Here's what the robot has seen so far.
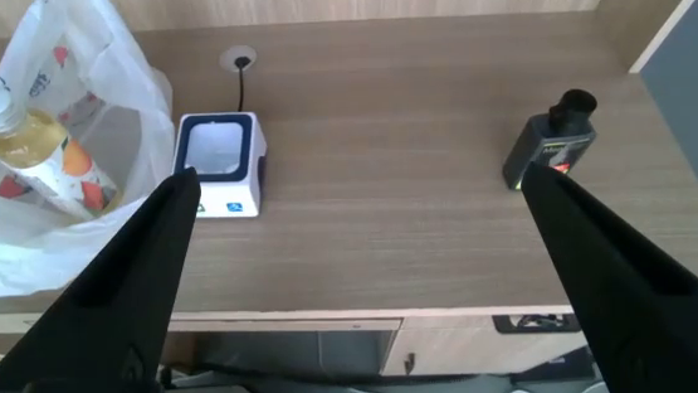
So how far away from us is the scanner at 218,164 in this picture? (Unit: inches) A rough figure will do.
Around 18 inches
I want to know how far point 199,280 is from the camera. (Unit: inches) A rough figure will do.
Around 17 inches
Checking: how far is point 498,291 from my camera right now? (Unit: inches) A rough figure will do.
Around 17 inches
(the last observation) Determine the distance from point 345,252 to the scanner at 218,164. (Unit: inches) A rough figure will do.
Around 7 inches
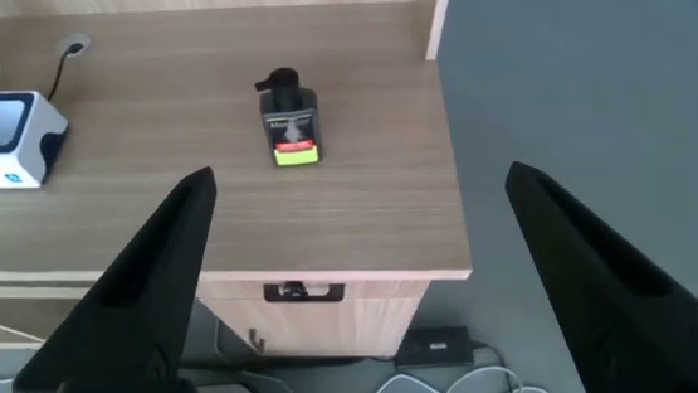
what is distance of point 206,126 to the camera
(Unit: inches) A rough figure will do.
Around 22 inches
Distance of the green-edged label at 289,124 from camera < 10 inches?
No
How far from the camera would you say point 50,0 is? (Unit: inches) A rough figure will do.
Around 26 inches
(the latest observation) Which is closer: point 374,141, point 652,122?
Point 374,141
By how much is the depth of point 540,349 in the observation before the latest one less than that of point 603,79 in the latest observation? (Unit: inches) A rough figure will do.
34 inches
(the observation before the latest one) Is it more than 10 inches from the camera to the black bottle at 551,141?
Yes
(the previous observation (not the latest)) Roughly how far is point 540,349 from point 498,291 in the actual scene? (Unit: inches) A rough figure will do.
Around 14 inches
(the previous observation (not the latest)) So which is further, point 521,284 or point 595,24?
Point 595,24
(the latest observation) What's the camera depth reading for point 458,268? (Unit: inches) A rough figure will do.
Around 18 inches
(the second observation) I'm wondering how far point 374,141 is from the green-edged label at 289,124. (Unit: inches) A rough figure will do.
Around 5 inches
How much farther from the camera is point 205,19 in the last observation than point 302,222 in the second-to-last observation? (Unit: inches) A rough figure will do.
8 inches
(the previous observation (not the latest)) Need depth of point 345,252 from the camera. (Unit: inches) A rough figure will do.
Around 18 inches
